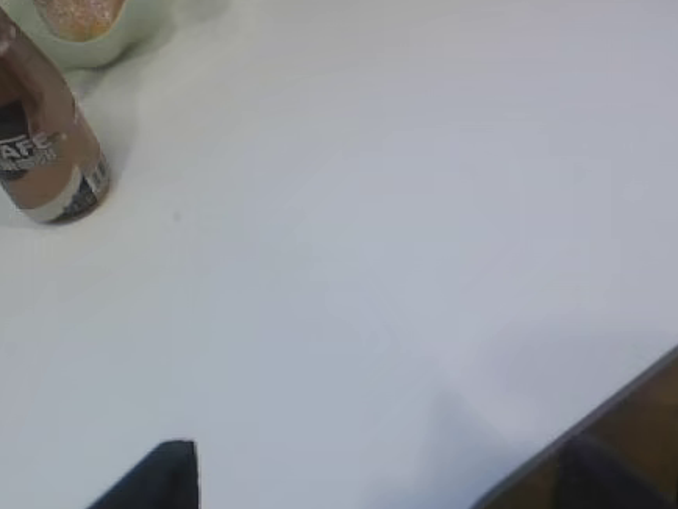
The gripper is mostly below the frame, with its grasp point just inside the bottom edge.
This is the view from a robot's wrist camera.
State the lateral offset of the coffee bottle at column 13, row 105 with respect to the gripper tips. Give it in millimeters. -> 176 to the left
